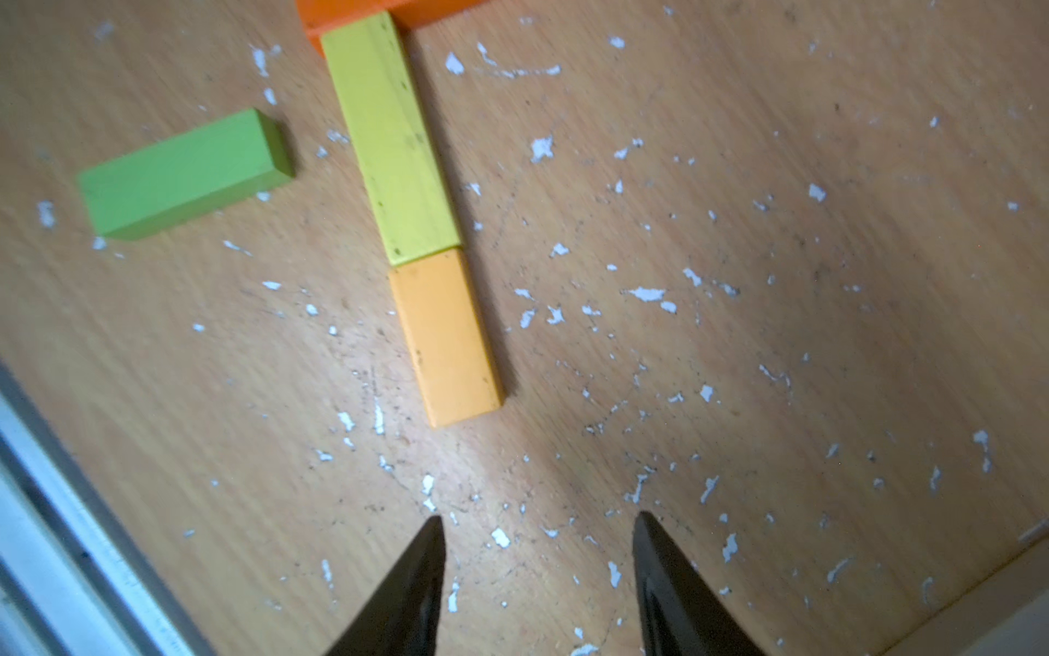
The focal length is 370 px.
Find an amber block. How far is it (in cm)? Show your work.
Position in the image: (449, 340)
Opposite edges: (408, 349), (484, 327)
Size in the image = √((484 − 408)² + (349 − 327)²) = 79 px
Actual size ≈ 3.0 cm
Distance from the camera = focal length × actual size ÷ size in the image = 370 × 3.0 ÷ 79 = 14.1 cm
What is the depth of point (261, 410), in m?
0.15
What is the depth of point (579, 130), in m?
0.15
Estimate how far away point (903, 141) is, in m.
0.15
